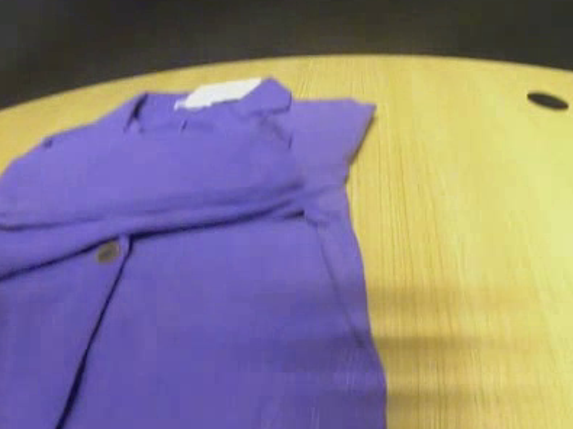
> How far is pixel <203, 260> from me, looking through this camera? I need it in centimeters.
32.0 cm
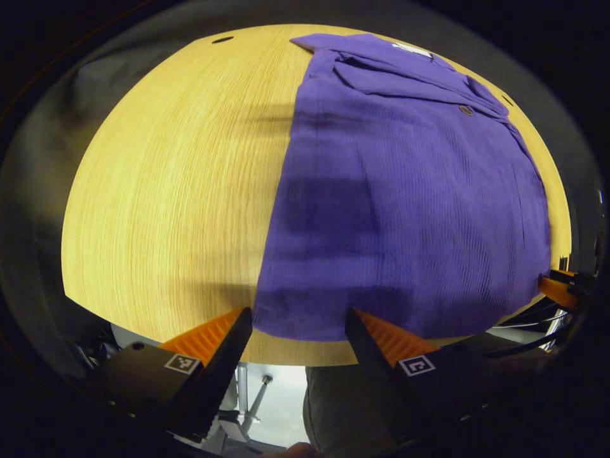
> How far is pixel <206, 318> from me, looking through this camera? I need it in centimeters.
14.3 cm
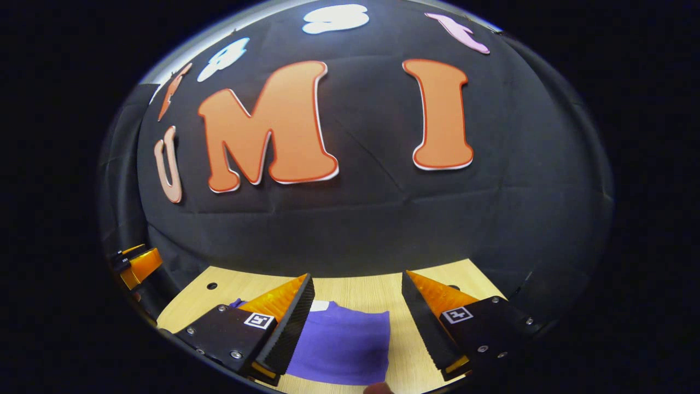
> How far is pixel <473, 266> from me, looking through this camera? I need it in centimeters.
48.2 cm
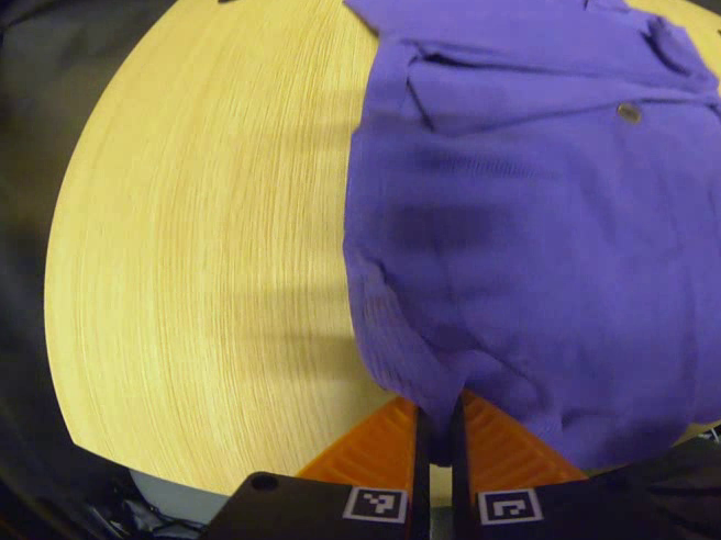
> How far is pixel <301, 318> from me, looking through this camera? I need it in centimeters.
20.7 cm
